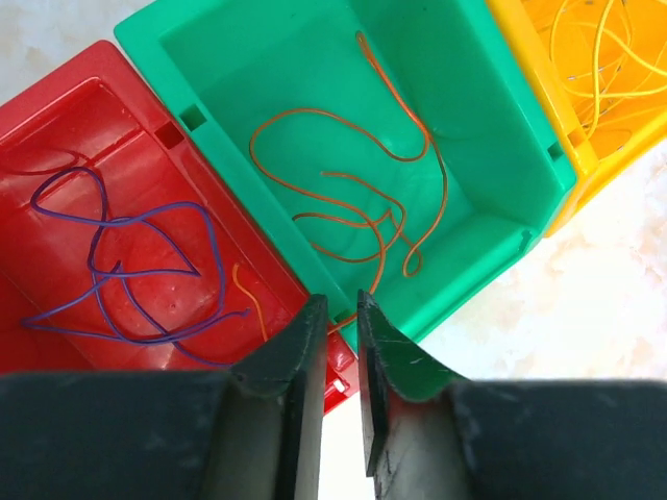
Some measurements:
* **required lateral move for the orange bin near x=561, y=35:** Right.
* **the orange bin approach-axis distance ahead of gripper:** 6.9 in.
